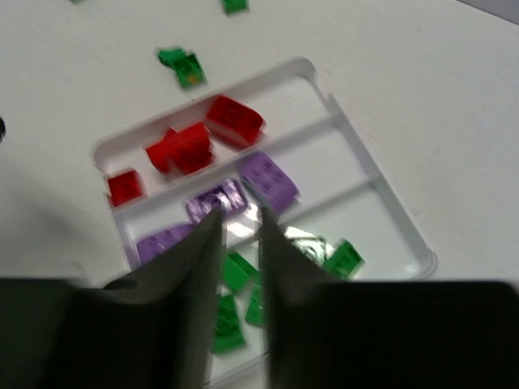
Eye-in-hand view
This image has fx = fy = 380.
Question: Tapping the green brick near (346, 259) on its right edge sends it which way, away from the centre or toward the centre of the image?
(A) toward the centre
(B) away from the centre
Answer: (A) toward the centre

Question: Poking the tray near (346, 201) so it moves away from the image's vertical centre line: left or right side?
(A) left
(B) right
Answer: (A) left

